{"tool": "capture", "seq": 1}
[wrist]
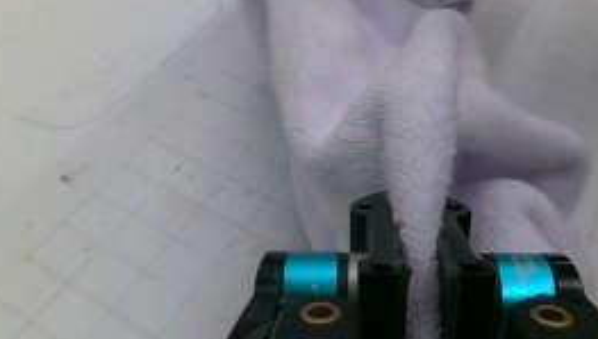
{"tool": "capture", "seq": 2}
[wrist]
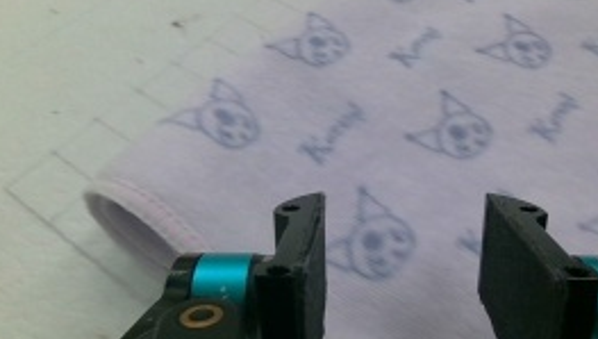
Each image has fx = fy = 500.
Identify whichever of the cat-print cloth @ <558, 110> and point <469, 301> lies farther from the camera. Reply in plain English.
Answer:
The cat-print cloth @ <558, 110> is the more distant one.
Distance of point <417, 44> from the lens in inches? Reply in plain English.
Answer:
8.0 inches, roughly.
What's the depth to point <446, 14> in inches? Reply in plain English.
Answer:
Looks like 8.5 inches.
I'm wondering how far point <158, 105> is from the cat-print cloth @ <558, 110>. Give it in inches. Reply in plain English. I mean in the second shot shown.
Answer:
Estimated: 6.0 inches.
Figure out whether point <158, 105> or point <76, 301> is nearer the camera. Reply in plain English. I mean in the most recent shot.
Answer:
Pretty sure it's point <76, 301>.
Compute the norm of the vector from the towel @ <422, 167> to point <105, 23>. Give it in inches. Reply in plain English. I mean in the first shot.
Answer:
Straight line: 10.6 inches.
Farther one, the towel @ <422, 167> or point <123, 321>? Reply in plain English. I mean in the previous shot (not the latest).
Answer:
My answer is point <123, 321>.
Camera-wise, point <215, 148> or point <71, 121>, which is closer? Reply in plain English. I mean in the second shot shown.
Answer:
Point <215, 148> is closer to the camera.
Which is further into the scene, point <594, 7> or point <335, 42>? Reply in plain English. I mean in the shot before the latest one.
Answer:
Point <594, 7>, I'd say.
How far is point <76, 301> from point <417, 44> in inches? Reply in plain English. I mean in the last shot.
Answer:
approx 6.1 inches
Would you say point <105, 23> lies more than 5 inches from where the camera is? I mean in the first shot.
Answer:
Yes
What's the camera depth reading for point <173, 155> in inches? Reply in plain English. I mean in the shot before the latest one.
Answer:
About 10.1 inches from the camera.
